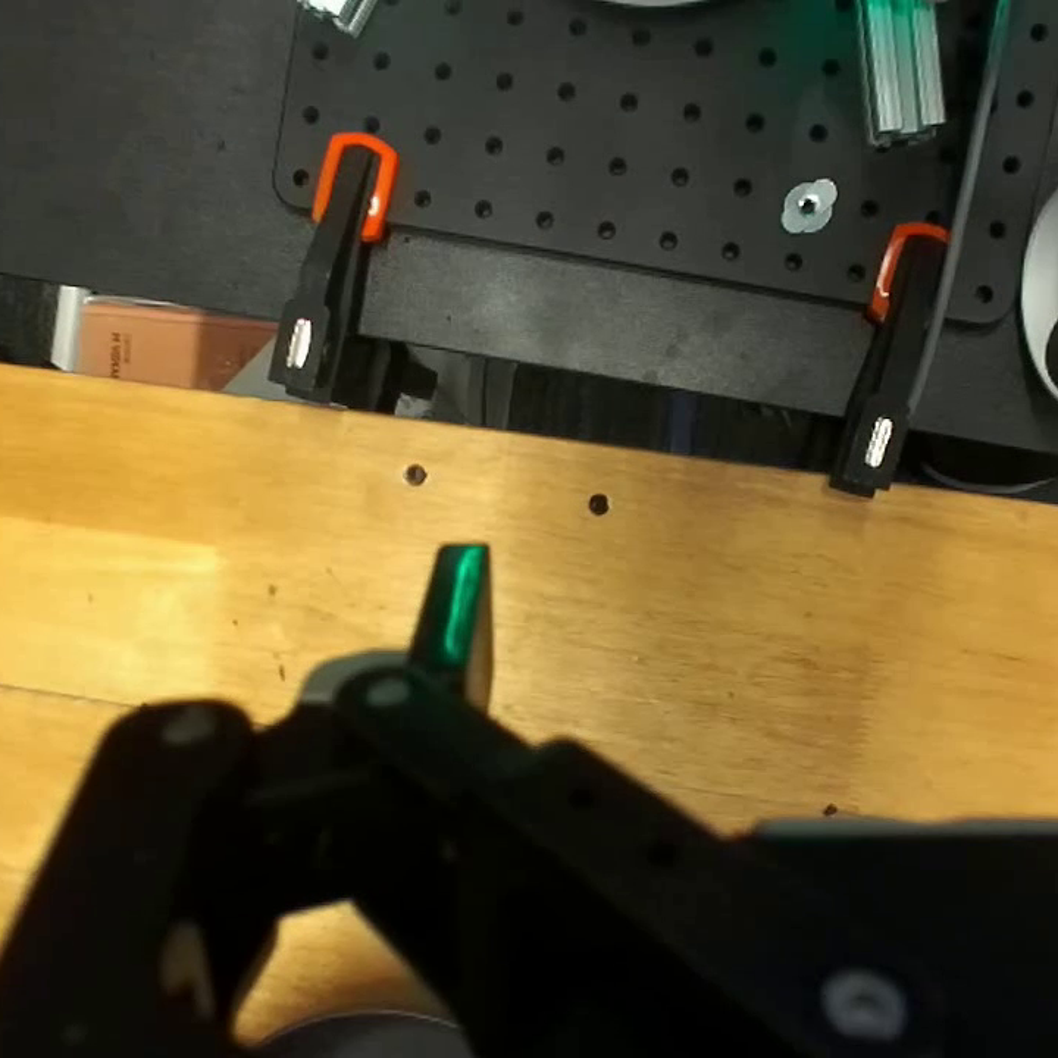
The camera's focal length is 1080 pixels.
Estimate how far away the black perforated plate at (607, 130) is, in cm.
45.1
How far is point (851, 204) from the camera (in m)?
0.439
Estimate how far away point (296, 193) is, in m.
0.465
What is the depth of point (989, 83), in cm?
41.0
